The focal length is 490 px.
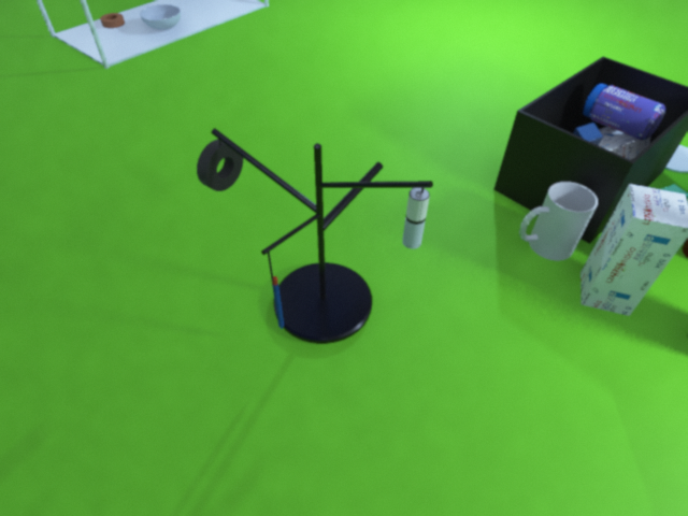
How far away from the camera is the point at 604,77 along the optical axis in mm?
974

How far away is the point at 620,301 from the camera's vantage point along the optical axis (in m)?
0.73

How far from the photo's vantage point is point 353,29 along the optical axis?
1442mm

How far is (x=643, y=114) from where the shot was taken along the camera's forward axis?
2.789 feet

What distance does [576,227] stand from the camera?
2.507ft

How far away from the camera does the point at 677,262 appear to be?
0.82 meters

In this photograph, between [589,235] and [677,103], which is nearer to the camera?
[589,235]

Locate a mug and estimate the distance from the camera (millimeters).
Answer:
[560, 221], 763 millimeters

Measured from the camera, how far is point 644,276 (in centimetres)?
68.3

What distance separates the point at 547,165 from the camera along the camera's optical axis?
0.83 metres

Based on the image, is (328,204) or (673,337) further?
(328,204)

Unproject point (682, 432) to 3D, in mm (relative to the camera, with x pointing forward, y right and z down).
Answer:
(620, 429, 221)

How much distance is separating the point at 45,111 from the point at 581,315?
1.19m

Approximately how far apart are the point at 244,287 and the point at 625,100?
739 mm

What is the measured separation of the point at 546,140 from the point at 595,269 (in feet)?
0.75

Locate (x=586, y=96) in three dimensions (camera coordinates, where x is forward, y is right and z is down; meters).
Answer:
(1.006, 0.498, -0.333)

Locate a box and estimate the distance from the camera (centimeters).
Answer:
(634,248), 65.5 centimeters

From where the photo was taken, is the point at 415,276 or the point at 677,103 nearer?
the point at 415,276

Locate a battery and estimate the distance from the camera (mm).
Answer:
[415,217], 505 mm

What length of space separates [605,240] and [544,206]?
0.339 ft
